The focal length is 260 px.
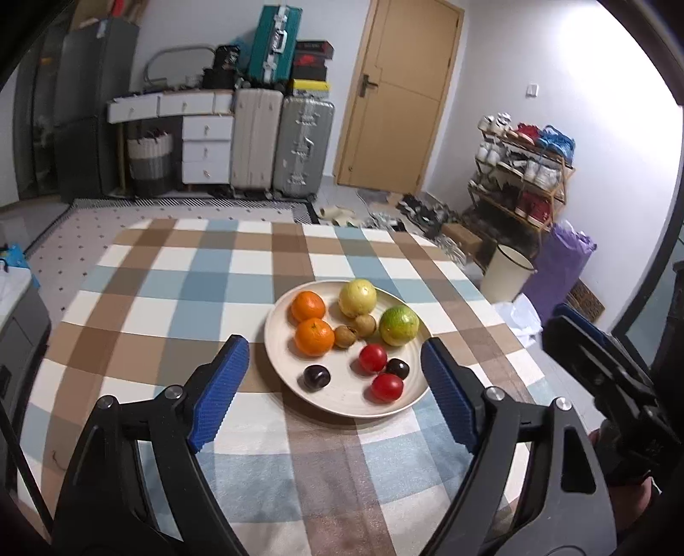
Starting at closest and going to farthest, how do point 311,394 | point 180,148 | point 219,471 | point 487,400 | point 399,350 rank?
point 487,400 < point 219,471 < point 311,394 < point 399,350 < point 180,148

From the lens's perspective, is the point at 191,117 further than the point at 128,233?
Yes

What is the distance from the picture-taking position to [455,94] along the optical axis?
7.894ft

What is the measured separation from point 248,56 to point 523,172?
2107 millimetres

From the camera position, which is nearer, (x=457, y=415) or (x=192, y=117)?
(x=457, y=415)

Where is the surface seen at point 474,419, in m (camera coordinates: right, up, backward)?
(0.045, -0.049, -0.065)

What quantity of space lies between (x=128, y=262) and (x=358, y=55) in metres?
2.788

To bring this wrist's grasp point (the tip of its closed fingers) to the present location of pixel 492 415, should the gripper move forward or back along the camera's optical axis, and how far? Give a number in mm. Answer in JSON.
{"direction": "back", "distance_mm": 67}

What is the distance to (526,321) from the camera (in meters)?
1.198

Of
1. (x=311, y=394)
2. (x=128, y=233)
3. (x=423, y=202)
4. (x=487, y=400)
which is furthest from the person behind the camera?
(x=423, y=202)

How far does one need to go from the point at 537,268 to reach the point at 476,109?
6.291 feet

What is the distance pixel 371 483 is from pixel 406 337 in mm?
187

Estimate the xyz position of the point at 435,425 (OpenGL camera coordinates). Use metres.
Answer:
(0.119, -0.186, -0.254)

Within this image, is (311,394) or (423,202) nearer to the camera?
(311,394)

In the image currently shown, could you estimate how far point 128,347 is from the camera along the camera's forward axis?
244mm

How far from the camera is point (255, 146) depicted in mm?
1694

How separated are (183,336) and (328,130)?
1809mm

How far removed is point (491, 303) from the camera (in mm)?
1369

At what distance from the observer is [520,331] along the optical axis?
1.160 m

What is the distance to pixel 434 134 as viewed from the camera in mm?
2698

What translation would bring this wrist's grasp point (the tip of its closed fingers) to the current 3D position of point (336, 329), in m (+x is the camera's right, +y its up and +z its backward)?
(0.002, -0.042, -0.195)

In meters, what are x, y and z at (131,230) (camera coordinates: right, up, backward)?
(-0.445, 0.083, -0.445)

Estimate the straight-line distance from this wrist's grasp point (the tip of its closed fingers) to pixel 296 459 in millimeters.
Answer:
168

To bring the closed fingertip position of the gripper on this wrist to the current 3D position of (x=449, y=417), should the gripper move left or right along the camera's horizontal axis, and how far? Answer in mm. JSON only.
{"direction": "right", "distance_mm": 44}

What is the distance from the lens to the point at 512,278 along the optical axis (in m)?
1.236

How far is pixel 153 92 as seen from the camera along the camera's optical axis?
1.353m

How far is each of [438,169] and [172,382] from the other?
331.3cm
